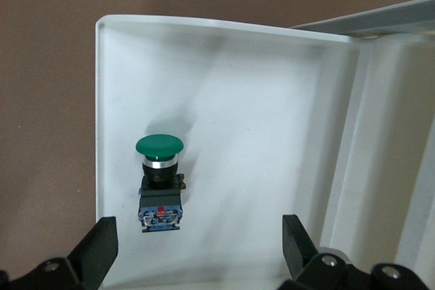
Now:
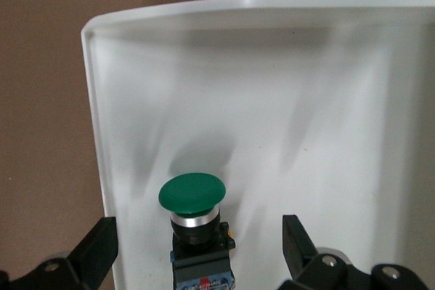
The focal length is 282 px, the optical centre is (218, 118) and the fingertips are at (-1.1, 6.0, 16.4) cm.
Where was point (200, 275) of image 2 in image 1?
[158, 204]
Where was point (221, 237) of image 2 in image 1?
[177, 181]
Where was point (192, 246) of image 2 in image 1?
[155, 183]
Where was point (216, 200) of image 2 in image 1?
[176, 151]
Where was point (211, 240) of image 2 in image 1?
[169, 181]
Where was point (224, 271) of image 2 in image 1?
[176, 204]
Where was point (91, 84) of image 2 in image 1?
[98, 61]
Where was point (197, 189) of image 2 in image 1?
[164, 143]
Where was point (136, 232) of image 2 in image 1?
[116, 172]
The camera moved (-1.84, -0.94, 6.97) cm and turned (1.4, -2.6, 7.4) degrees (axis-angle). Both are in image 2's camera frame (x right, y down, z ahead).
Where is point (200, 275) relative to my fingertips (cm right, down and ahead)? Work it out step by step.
In image 1: (158, 204)
Lens distortion: small
Corrected for the turn = (158, 204) rotated by (-1.4, 2.6, -7.4) degrees = (183, 217)
Disparity in y = 217 - 275 = -58 px
Pixels from centre = 217 - 118 = 99 px
Depth = (focal length · move down - pixels from centre · move ahead) / disparity = (282 · (-0.94) - 99 · 6.97) / (-58) = (-265.08 - 690.03) / (-58) = -955.11 / (-58) = 16.5 cm
Right of the camera = (x - centre x) · depth / focal length = (200 - 218) · 16.5 / 282 = -1.1 cm
Down from the camera = (y - centre y) · depth / focal length = (275 - 118) · 16.5 / 282 = 9.2 cm
From the fingertips = (right, down, depth) - fingertips = (-1.1, 9.2, 16.5) - (-1.1, 6.0, 16.4) = (0.0, 3.2, 0.1) cm
Would the fingertips close on that exact spot? no
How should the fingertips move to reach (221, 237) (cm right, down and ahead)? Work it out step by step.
In image 1: (177, 181)
Lens distortion: small
Corrected for the turn = (177, 181) rotated by (-1.4, 2.6, -7.4) degrees = (199, 192)
Disparity in y = 192 - 237 = -45 px
Pixels from centre = 192 - 118 = 74 px
Depth = (focal length · move down - pixels from centre · move ahead) / disparity = (282 · (-0.94) - 74 · 6.97) / (-45) = (-265.08 - 515.78) / (-45) = -780.86 / (-45) = 17.4 cm
Right of the camera = (x - centre x) · depth / focal length = (221 - 218) · 17.4 / 282 = 0.2 cm
Down from the camera = (y - centre y) · depth / focal length = (237 - 118) · 17.4 / 282 = 7.3 cm
From the fingertips = (right, down, depth) - fingertips = (0.2, 7.3, 17.4) - (-1.1, 6.0, 16.4) = (1.3, 1.3, 1.0) cm
Would the fingertips close on that exact spot? maybe
